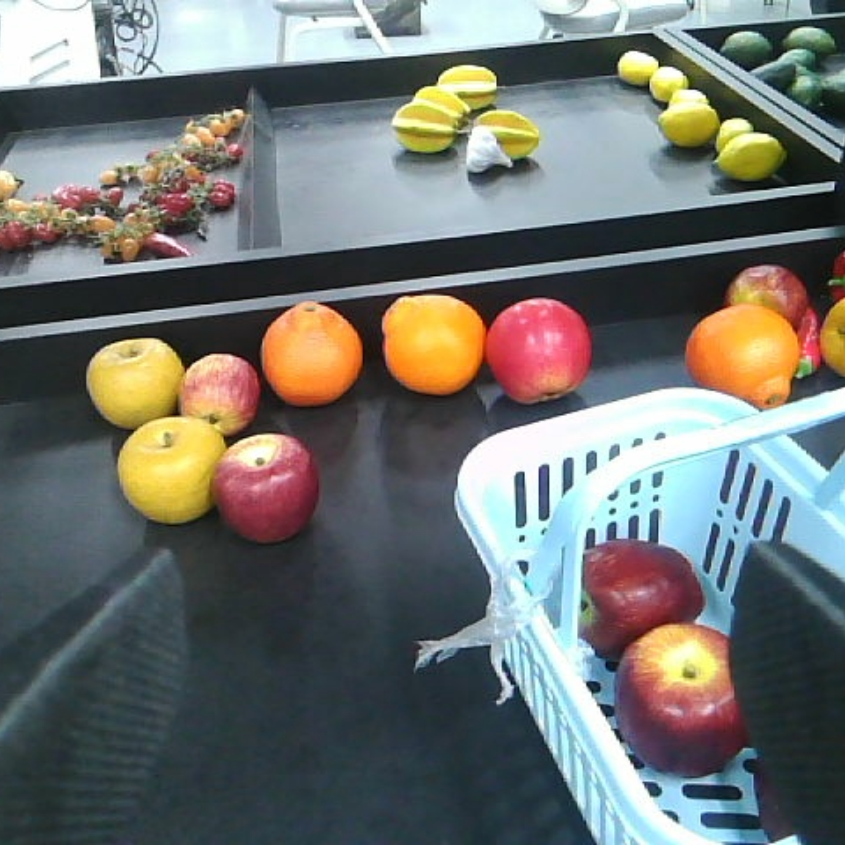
Question: Suppose a robot drags the dark red apple a little to the right. Relative to the image, is that toward the centre or away from the centre?
Answer: away from the centre

Question: Does the dark red apple lie within pixel columns width / 2 to width?
Answer: yes

